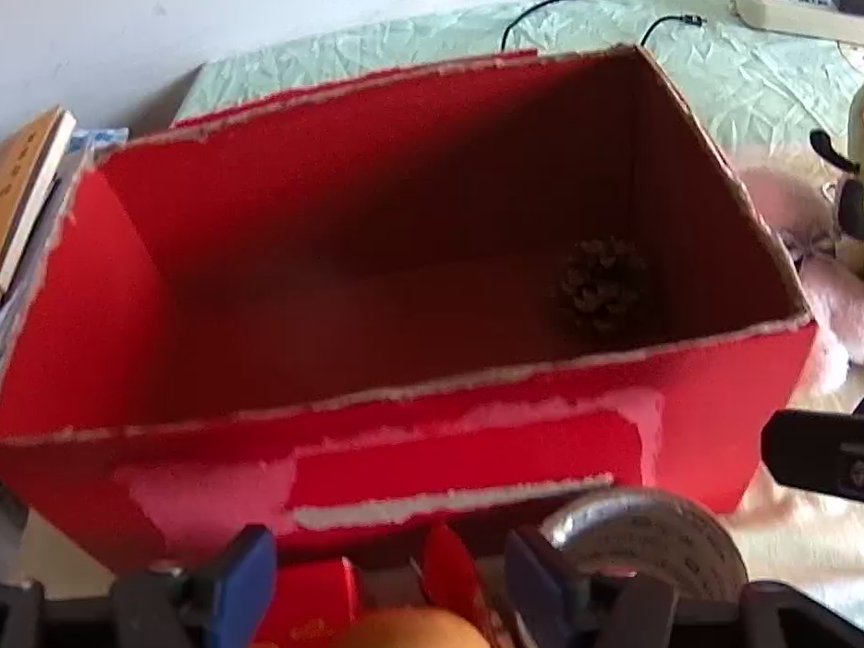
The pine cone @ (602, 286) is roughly 4.3 cm across.
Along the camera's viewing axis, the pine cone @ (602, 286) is 33.9 cm out.
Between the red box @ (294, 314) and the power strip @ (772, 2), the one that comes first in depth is the red box.
